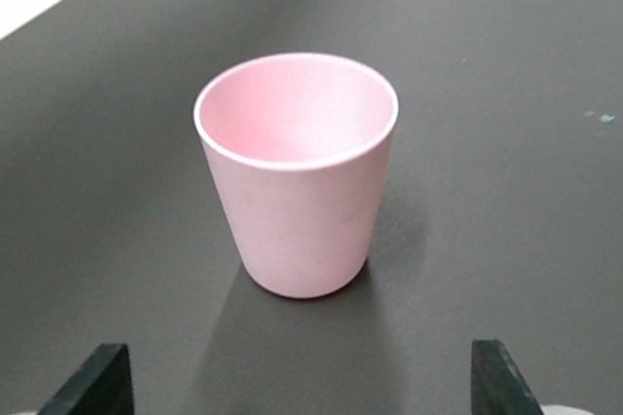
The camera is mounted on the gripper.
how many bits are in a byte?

eight bits

In this image, how far are the gripper's fingertips from the cup at (294,171)?

6.5 centimeters

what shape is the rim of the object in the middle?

the rim is round.

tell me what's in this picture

an empty pink cup stands upright on a dark grey surface, with the dark tips of a gripper showing at the bottom edge.

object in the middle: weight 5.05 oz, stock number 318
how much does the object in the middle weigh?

it weighs 5.05 oz.

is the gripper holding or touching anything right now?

no, the gripper's fingers are open and not holding anything.

